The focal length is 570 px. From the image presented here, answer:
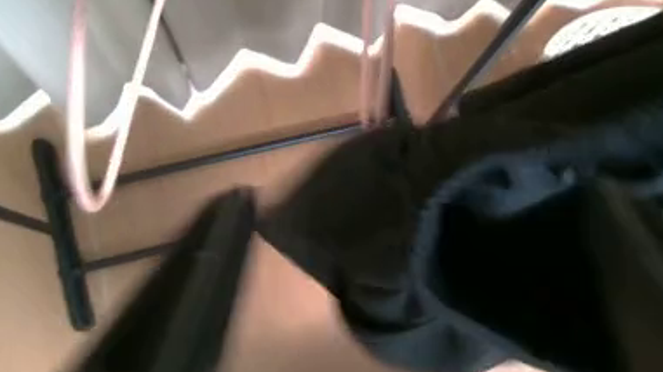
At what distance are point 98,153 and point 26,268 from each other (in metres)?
0.272

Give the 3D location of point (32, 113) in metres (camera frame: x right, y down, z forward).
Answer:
(-0.618, -0.148, 1.257)

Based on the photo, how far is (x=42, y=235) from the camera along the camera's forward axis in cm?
121.6

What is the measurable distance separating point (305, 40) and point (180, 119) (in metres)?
0.323

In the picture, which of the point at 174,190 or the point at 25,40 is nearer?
the point at 25,40

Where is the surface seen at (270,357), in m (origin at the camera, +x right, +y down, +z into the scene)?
(-0.124, 0.354, 1.184)

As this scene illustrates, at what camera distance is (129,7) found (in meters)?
0.946

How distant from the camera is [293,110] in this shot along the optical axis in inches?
51.99

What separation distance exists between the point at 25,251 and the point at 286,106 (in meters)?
0.616

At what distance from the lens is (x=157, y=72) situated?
45.39 inches

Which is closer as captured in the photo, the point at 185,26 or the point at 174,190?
the point at 185,26

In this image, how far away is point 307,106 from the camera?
52.16 inches

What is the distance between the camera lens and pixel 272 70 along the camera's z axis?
4.391 ft

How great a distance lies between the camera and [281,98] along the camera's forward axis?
132.6cm

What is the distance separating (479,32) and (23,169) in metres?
1.067

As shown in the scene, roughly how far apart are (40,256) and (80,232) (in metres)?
0.090

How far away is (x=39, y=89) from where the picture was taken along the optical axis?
1200 millimetres

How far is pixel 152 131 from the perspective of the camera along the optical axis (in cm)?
128.5

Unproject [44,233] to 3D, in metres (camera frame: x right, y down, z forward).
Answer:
(-0.582, 0.099, 1.216)

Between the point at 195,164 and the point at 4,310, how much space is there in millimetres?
471
